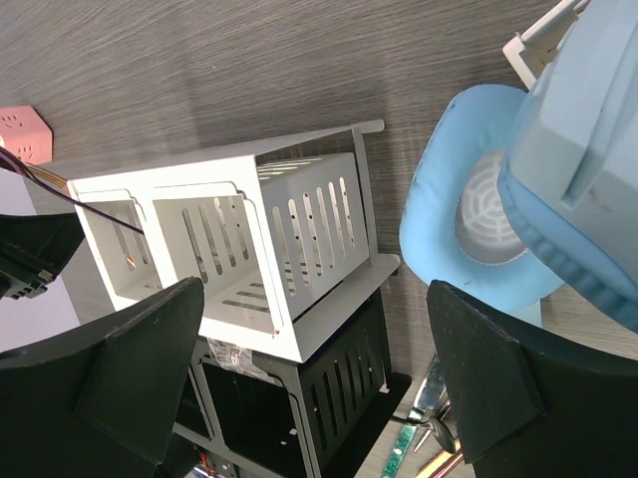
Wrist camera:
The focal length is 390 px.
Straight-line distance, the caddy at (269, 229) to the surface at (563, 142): 12.2 centimeters.
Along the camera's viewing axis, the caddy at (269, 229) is 18.1 centimeters out.
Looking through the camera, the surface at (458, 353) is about 11.6 centimeters away.
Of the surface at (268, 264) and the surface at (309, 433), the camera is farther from the surface at (309, 433).
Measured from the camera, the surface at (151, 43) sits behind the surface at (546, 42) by 23.3 centimeters.
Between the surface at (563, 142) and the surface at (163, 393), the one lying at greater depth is the surface at (163, 393).
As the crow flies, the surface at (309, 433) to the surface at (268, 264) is 10.4 centimeters.
